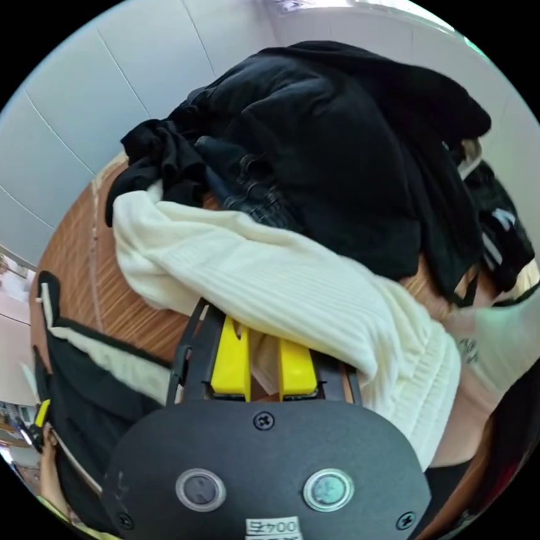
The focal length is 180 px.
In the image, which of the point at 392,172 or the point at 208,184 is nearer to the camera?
the point at 392,172

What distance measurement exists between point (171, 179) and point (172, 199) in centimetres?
4.2

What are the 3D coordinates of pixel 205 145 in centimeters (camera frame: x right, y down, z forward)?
(-11.5, -22.8, 26.7)

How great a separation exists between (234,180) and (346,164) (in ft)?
0.52

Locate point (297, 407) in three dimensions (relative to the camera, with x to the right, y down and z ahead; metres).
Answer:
(0.008, 0.041, 0.042)

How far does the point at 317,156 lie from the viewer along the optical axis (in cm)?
18.1

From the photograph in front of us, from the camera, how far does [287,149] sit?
193 millimetres

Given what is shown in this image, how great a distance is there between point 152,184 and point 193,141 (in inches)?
4.74

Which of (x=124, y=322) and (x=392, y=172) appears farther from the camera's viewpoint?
(x=124, y=322)

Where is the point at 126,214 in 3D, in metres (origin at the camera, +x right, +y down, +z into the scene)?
(-0.191, -0.079, 0.187)

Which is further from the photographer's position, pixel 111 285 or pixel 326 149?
pixel 111 285

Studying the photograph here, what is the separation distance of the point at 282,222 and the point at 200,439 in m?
0.21

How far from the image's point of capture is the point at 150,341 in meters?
0.19

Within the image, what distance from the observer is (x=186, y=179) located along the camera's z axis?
10.02 inches

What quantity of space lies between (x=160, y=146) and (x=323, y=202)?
30.2 centimetres

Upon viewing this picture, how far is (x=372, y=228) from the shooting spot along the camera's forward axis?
0.569ft

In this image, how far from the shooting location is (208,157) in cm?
26.1

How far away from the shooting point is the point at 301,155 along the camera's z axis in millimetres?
188

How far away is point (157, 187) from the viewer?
0.24 metres

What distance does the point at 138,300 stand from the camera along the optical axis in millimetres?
215

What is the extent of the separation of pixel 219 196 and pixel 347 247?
0.19m
